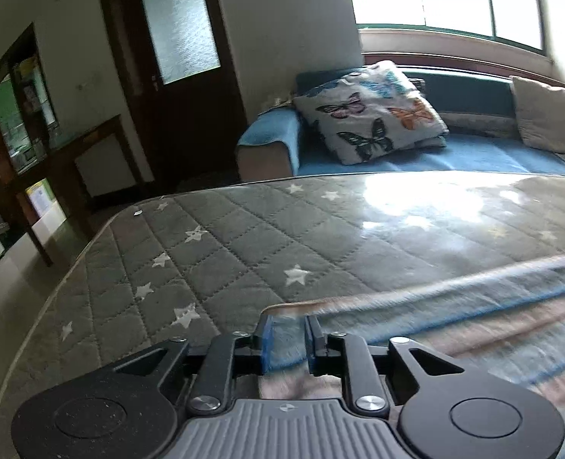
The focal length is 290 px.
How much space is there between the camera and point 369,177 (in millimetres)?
361

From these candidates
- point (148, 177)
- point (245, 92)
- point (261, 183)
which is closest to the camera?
point (261, 183)

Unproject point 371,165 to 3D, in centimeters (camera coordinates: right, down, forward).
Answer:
(37.0, -27.6, 113.6)

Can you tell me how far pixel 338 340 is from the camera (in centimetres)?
10.7

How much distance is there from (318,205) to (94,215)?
257.4 centimetres

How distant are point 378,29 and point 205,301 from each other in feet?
7.73

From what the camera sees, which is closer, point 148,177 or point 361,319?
point 361,319

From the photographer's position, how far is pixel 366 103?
1.19m

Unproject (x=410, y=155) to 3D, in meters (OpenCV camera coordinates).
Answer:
(0.572, -0.342, 1.162)

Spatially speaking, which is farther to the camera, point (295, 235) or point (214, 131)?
point (214, 131)

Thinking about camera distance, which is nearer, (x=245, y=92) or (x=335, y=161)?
(x=335, y=161)

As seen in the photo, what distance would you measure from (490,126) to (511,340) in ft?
5.83

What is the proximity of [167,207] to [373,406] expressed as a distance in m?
0.41

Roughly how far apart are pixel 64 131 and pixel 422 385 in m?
2.75

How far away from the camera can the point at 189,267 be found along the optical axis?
278mm

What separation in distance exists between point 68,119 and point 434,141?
2.66m

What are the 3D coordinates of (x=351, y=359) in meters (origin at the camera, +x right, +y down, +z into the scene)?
(0.023, 0.043, 0.085)

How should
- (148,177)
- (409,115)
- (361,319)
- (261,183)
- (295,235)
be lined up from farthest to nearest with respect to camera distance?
1. (148,177)
2. (409,115)
3. (261,183)
4. (295,235)
5. (361,319)

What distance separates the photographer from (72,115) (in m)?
1.74

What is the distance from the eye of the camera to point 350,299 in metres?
0.20

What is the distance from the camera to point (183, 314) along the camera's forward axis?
22.6cm

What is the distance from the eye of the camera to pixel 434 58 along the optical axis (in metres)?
1.54

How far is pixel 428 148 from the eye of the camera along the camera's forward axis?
3.975 ft
